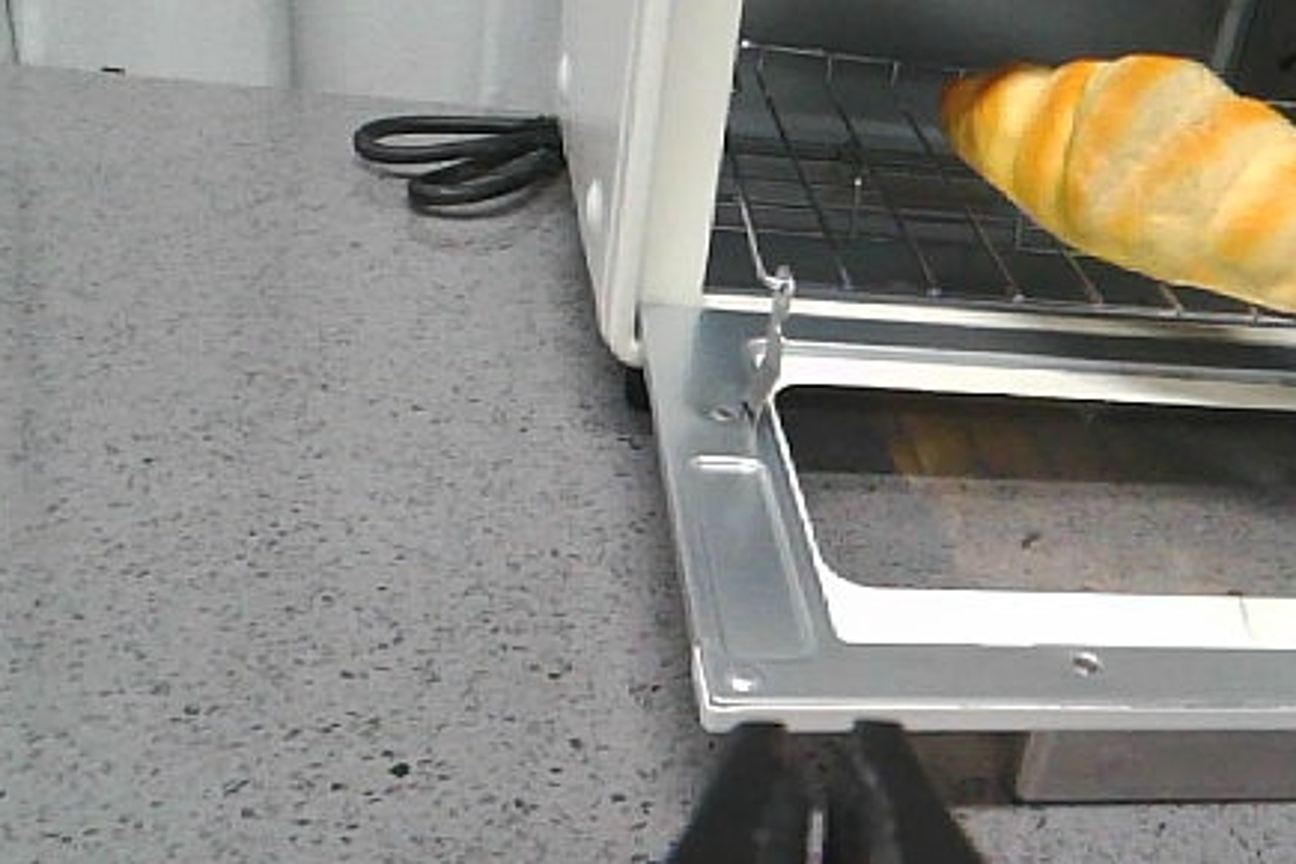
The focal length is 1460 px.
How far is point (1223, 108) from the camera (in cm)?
39.5
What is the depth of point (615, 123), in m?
0.395
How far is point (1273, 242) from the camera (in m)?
0.381
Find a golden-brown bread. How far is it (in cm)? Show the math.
Pixel: (1169, 174)
Opposite edges: (1166, 281), (1232, 96)
Size in the image = sqrt((1232 - 1166)^2 + (281 - 96)^2) = 196 px
True size ≈ 5.3 cm
Depth = focal length * true size / size in the image = 1460 * 5.3 / 196 = 39.5 cm
